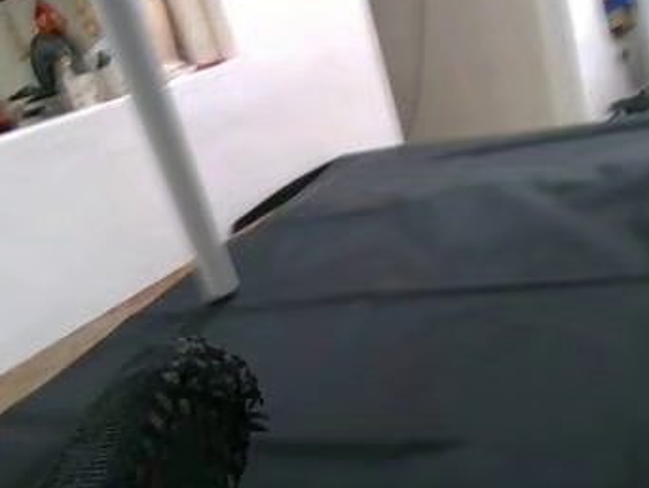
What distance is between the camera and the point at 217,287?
557 millimetres

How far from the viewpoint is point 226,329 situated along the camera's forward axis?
51.2 centimetres

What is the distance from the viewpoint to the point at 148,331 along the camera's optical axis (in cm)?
51.9

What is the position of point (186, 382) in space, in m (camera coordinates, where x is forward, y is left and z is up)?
(0.086, 0.015, -0.015)

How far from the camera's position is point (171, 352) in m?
0.093

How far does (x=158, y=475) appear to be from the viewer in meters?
0.073

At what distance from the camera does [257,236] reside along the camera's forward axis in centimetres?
71.7

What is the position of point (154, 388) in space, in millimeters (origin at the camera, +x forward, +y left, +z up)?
(82, 18, -15)

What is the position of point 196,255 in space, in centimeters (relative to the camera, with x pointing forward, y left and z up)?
(55.6, 9.0, -0.9)

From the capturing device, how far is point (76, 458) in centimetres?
7.3

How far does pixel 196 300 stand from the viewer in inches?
22.55

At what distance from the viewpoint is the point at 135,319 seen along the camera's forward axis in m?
0.542
